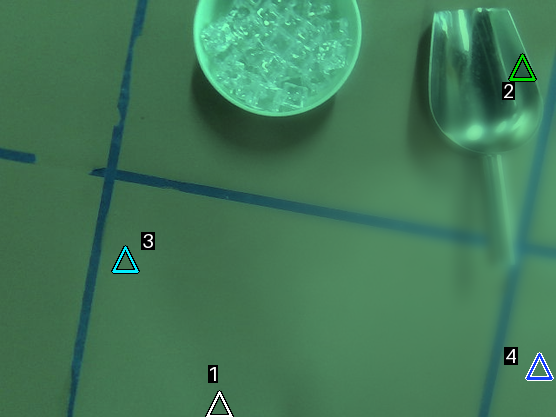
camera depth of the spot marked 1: 0.392 m
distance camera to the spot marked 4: 0.397 m
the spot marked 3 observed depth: 0.384 m
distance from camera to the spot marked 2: 0.351 m
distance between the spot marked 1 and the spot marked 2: 0.418 m
